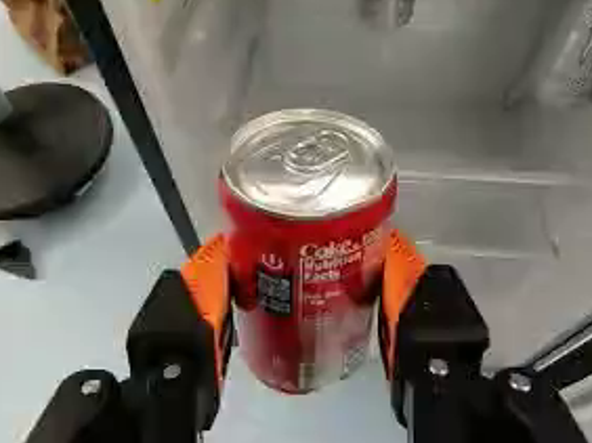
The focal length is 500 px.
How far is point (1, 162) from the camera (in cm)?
89.2
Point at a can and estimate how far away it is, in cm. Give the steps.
Position in the image: (307, 175)
Edge pixels: (229, 250), (385, 250)
Span in the image = 385 − 229 = 156 px
True span ≈ 4.8 cm
Distance = focal length × true span ÷ span in the image = 500 × 4.8 ÷ 156 = 15.4 cm
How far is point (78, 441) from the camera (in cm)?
11.0
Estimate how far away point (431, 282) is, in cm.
15.0
